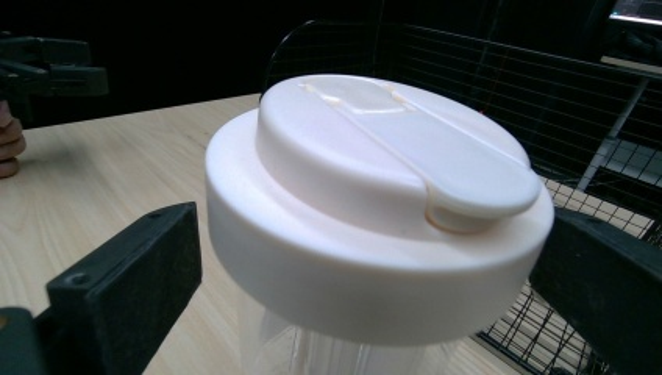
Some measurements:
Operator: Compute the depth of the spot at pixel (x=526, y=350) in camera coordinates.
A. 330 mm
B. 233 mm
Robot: B
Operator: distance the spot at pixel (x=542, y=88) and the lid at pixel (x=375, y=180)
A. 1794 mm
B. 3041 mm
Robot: A
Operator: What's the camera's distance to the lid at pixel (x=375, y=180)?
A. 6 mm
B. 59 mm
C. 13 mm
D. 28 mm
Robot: B
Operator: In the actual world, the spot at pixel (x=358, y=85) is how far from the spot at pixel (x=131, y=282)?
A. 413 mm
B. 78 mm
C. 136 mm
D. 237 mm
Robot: B
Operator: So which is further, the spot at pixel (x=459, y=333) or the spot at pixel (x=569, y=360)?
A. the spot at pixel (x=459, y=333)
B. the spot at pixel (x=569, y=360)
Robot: B
